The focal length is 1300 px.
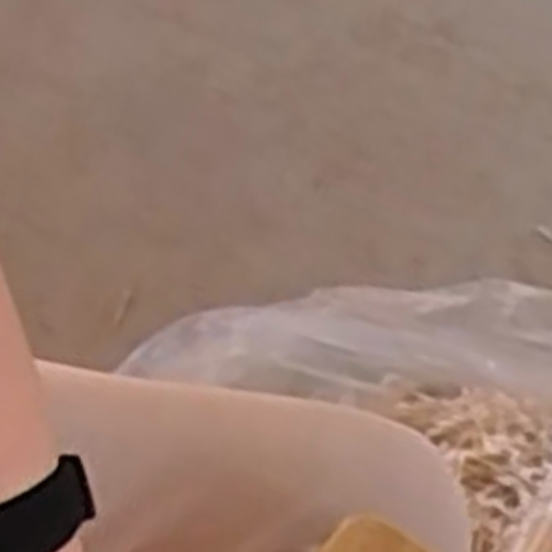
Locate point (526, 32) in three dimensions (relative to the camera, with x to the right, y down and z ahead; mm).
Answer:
(264, -256, 1410)

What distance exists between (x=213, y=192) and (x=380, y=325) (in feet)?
0.890

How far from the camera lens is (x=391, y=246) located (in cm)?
120.1

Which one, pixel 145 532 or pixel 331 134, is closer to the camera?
pixel 145 532

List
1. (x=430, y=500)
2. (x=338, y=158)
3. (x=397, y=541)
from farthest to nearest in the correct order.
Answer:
(x=338, y=158) > (x=430, y=500) > (x=397, y=541)

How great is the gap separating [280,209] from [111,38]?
26.8 cm

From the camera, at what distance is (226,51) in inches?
51.97

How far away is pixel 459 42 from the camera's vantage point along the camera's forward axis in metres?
1.383

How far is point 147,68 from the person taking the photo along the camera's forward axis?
1.291 meters

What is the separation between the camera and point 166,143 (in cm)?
124.1

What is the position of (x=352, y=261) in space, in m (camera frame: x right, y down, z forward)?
(0.068, -0.012, 1.179)

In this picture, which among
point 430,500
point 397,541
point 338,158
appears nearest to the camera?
point 397,541

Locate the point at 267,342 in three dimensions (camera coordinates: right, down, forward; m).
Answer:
(-0.006, 0.047, 0.914)

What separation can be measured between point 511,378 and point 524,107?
1.391 ft

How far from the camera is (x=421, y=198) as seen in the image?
4.144ft

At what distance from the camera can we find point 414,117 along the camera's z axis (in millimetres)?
1324

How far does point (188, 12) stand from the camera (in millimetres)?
1339

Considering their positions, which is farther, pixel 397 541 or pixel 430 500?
pixel 430 500

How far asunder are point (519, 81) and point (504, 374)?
44.8cm

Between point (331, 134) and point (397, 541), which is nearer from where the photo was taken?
point (397, 541)

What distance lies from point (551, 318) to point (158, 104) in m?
0.468

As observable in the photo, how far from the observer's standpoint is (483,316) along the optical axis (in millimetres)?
1018

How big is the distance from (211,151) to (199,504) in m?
0.758
